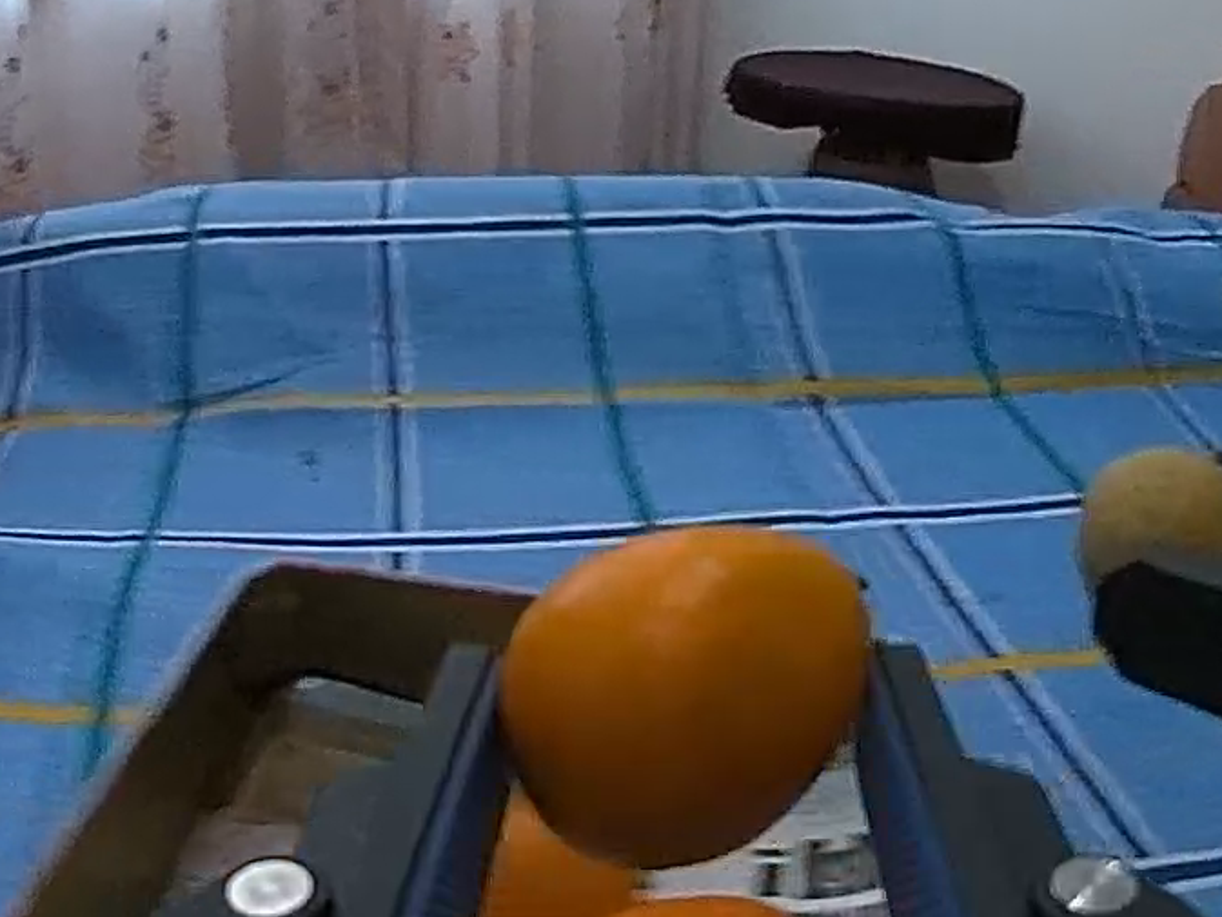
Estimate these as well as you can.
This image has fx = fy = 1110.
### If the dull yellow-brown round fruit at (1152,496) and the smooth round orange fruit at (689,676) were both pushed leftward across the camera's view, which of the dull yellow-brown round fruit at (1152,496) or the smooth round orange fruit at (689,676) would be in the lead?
the smooth round orange fruit

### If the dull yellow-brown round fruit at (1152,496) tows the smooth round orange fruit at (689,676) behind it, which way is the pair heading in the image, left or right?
right

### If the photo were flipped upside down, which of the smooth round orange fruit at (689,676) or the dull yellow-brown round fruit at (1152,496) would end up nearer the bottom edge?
the dull yellow-brown round fruit

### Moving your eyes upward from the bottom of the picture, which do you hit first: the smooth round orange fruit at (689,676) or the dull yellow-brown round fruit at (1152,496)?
the smooth round orange fruit

